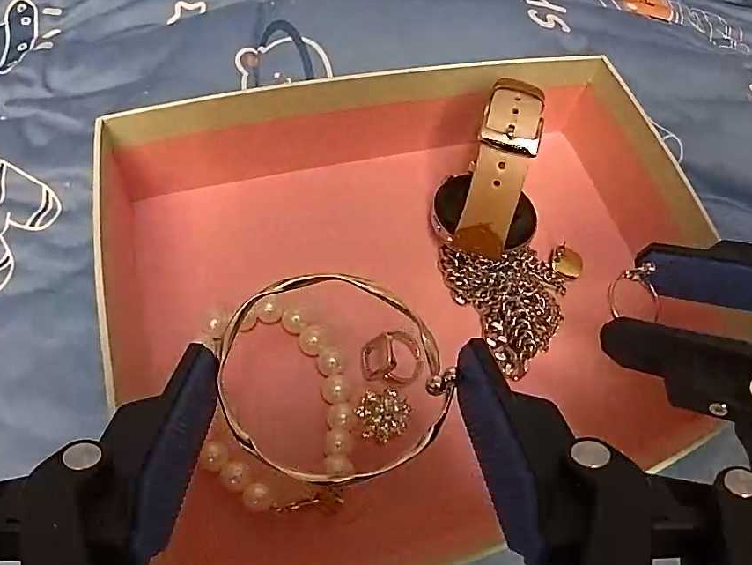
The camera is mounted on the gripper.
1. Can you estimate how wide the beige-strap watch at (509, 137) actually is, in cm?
Approx. 1.7 cm
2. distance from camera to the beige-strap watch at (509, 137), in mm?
Approx. 157 mm
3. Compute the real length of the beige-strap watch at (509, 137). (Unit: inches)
Approx. 2.3 in
